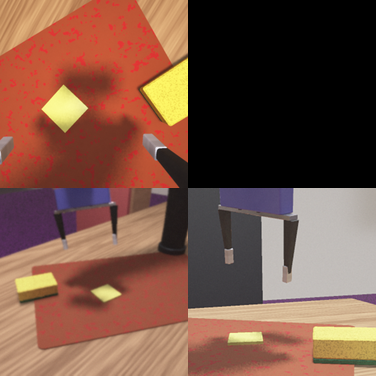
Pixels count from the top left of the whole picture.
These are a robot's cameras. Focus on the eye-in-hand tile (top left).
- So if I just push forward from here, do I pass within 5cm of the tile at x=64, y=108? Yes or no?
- Yes
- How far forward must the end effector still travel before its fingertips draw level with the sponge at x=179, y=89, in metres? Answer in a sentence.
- The fingertips would draw level with the sponge at x=179, y=89 after a forward move of 0.063m.
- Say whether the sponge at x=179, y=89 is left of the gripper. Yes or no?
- No
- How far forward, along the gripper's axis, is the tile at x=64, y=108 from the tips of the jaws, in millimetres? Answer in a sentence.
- Projected onto the approach axis, the distance from the fingertips to the tile at x=64, y=108 comes to 113mm.
